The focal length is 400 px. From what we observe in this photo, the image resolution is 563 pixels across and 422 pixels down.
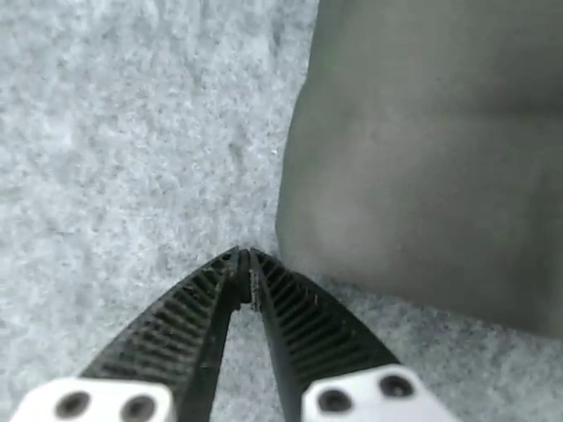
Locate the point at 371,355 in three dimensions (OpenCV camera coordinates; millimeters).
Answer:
(21, 33, 87)

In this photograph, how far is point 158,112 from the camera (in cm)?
11.4

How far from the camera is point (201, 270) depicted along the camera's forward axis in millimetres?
110

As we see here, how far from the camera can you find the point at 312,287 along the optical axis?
0.110 meters

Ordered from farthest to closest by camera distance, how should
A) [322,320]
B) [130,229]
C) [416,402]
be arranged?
[130,229] → [322,320] → [416,402]

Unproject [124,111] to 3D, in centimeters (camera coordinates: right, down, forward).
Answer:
(-4.3, -2.7, 11.3)

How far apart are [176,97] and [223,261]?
0.159 feet

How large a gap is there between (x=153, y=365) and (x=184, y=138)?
0.201 ft

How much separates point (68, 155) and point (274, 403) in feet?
0.323

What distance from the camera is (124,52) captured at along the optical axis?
0.111 meters

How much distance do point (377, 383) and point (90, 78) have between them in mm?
106

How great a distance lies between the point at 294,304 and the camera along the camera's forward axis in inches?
4.10

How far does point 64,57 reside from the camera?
11.1 cm

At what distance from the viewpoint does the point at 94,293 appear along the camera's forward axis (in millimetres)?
122

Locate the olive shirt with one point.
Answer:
(431, 149)

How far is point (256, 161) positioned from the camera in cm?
11.6

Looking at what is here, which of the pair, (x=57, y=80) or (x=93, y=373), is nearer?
(x=93, y=373)

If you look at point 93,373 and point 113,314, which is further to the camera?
point 113,314
